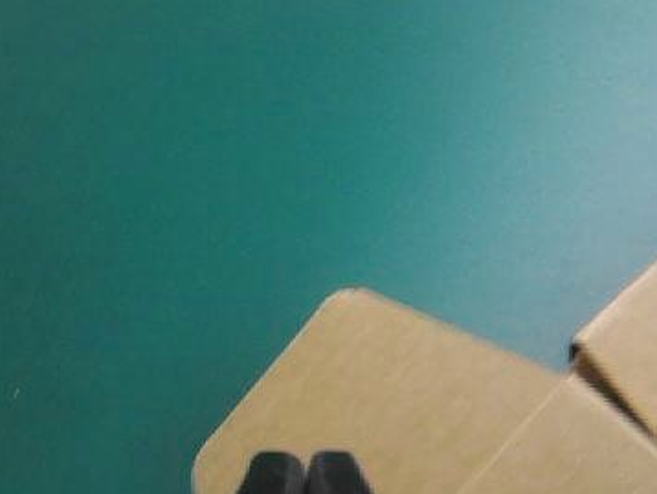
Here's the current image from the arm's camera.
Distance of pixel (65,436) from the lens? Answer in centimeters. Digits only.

48.5

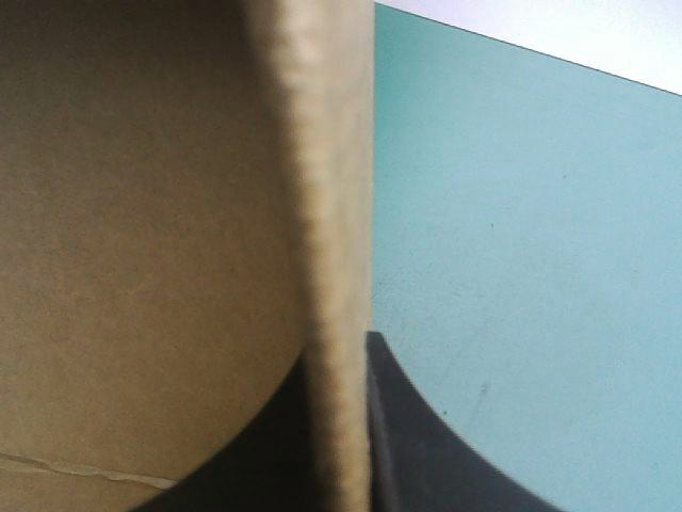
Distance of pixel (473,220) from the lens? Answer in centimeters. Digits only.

48.9

